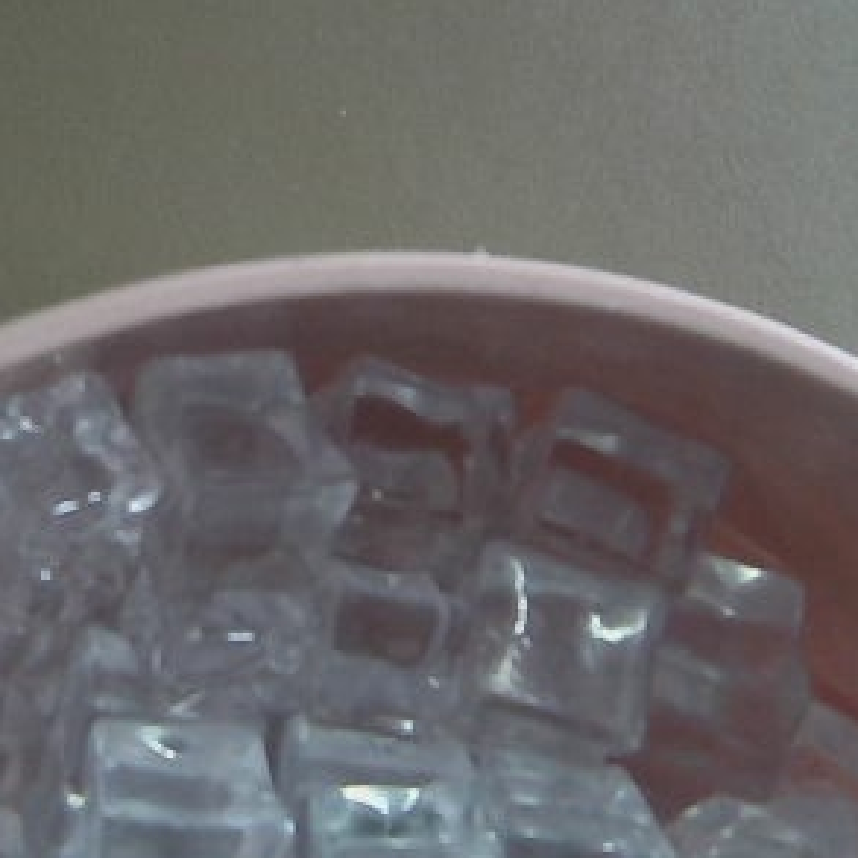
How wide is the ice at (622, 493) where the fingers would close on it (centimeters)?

1.8

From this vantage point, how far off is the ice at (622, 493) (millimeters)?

175

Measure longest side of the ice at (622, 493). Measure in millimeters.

26

